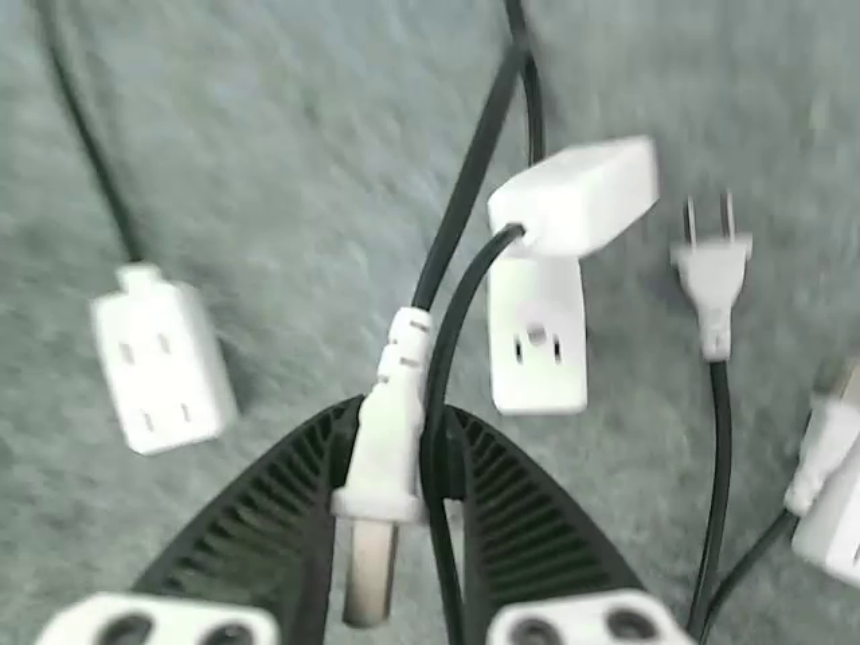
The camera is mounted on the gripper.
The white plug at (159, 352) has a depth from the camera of 19 centimeters.
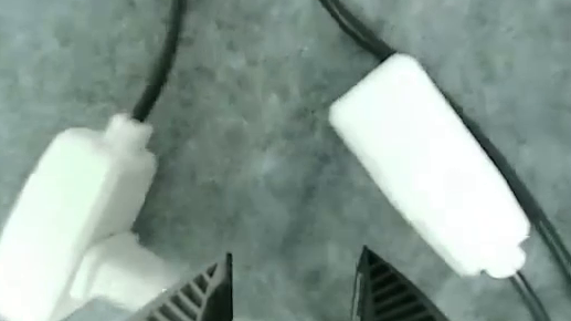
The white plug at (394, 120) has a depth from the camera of 11 centimeters.
